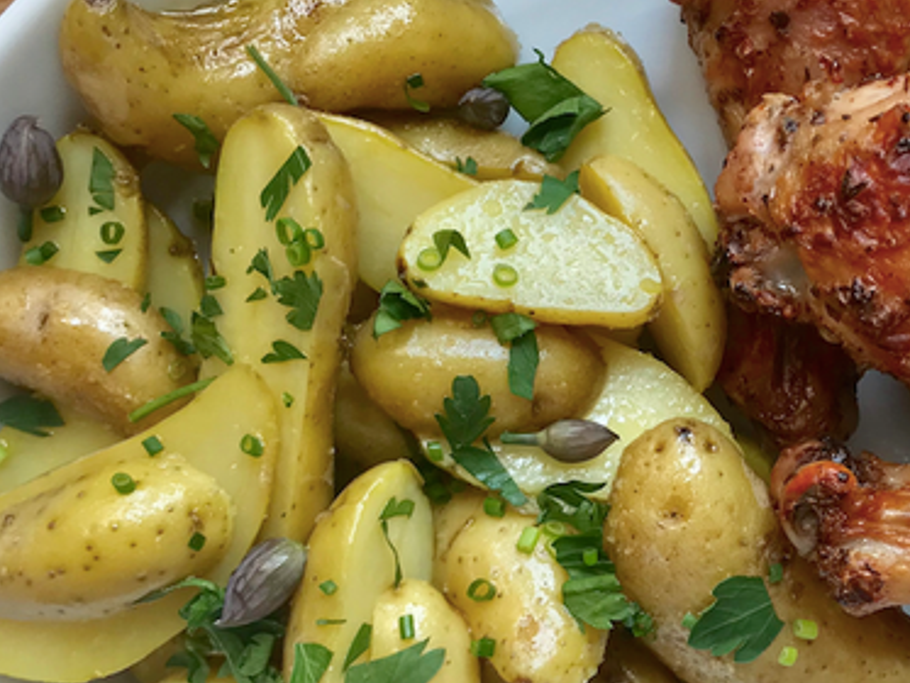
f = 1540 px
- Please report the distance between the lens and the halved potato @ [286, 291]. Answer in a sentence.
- The distance from the camera to the halved potato @ [286, 291] is 25.5 cm.
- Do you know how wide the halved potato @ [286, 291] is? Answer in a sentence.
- Edge to edge, the halved potato @ [286, 291] spans 2.2 cm.
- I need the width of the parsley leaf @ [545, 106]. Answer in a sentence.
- From the image, the width of the parsley leaf @ [545, 106] is estimated at 1.8 cm.
